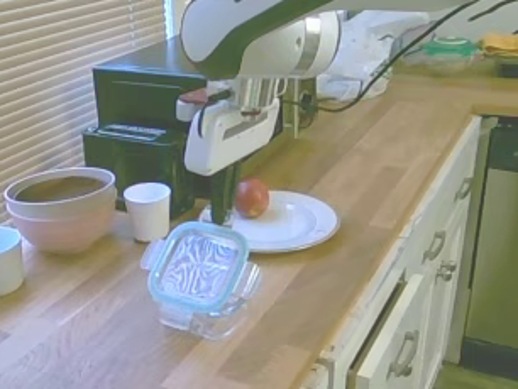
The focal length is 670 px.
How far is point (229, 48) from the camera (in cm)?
66.6
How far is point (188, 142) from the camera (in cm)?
81.2
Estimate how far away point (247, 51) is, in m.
0.676
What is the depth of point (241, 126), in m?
0.862
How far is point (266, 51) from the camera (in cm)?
69.5
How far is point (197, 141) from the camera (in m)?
0.806
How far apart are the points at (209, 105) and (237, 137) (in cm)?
8.2
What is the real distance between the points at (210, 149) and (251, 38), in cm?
18.2
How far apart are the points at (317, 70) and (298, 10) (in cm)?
16.3
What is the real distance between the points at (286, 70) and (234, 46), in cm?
9.1
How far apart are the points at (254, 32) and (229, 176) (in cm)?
28.2
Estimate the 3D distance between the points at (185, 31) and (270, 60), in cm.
9.4
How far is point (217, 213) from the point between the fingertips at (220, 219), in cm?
1.5
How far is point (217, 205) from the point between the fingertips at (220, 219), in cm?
2.7
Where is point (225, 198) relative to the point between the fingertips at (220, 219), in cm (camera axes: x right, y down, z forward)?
0.5, -2.7, -3.3
